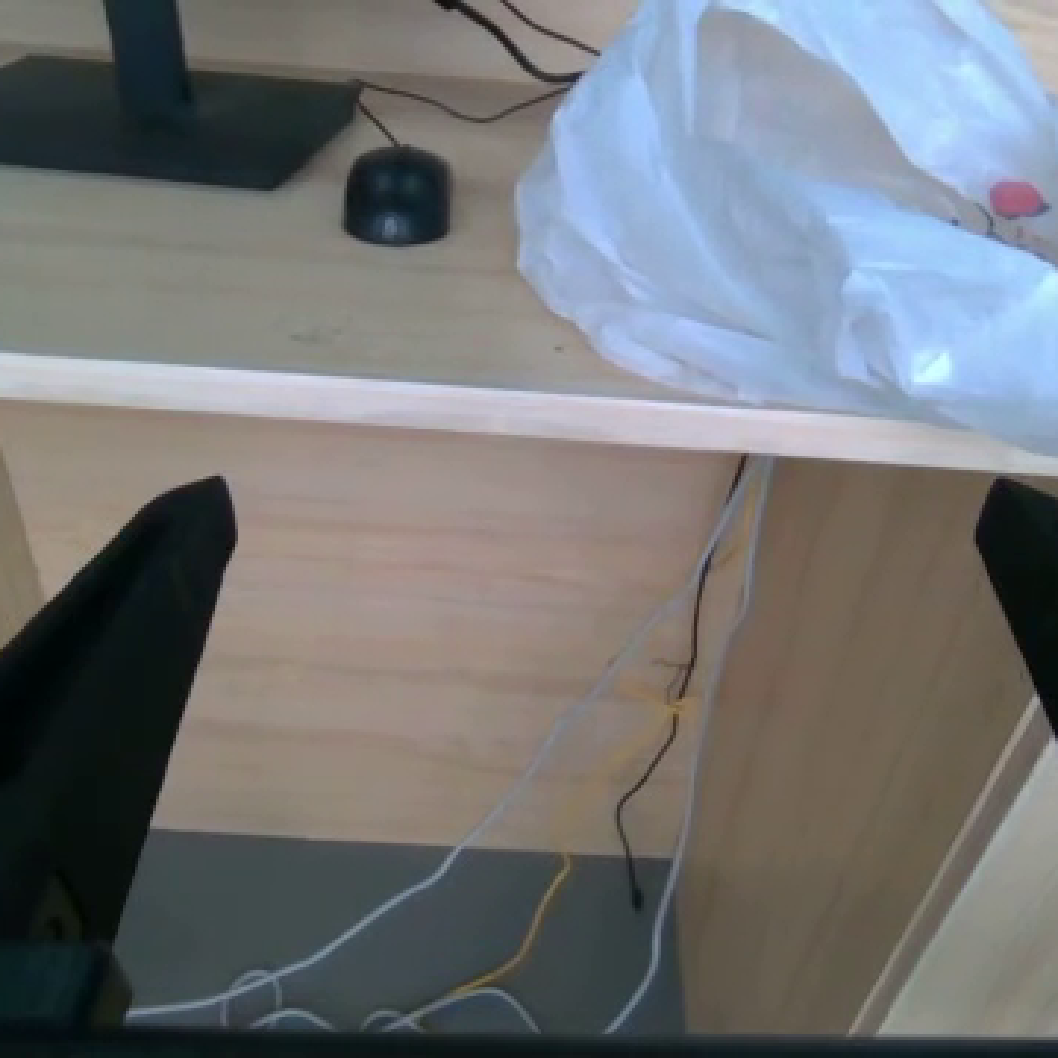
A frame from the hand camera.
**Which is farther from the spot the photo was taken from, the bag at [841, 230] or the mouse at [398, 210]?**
The mouse

